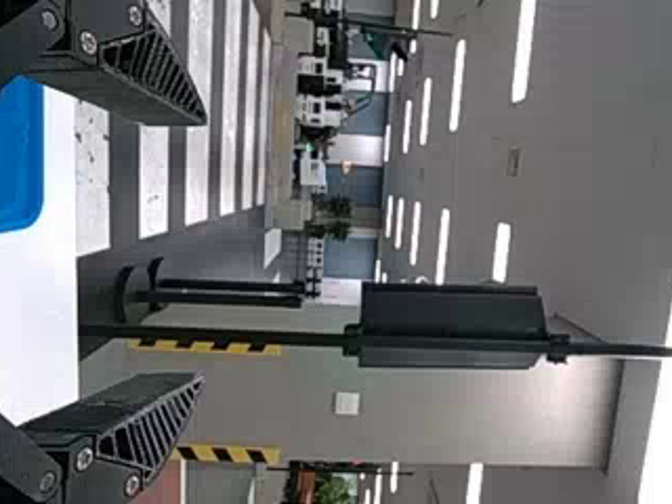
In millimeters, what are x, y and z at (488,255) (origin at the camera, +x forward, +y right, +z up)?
(4680, 1601, -33)

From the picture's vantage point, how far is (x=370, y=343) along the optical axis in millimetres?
1596

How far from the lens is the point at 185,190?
308.1 cm

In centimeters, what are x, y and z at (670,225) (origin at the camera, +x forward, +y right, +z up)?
(210.8, 164.3, 12.9)

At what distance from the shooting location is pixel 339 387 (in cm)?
238.3

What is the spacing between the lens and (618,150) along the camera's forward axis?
254.7 centimetres

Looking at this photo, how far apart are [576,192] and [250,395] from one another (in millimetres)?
2455

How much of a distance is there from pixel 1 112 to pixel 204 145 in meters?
3.239

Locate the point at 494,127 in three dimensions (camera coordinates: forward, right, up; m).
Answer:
(4.609, 1.649, 1.301)

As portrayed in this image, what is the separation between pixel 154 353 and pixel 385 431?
1.258 metres

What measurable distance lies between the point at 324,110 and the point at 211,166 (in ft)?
17.012

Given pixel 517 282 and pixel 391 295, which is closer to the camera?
pixel 391 295

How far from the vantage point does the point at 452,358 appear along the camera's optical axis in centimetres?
168.4

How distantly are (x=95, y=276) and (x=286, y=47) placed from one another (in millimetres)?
5565

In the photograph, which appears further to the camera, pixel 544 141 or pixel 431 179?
pixel 431 179

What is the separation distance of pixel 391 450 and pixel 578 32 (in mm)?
3033

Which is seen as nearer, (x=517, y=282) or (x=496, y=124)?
(x=517, y=282)

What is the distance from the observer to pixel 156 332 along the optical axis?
5.299 feet

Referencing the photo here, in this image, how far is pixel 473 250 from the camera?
5158mm

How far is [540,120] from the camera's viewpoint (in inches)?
140.65

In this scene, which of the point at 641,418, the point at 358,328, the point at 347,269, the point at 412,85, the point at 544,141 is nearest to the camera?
the point at 358,328

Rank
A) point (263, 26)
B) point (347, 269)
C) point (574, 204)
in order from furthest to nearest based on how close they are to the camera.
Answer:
point (347, 269) → point (263, 26) → point (574, 204)

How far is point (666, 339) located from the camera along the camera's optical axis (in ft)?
6.889
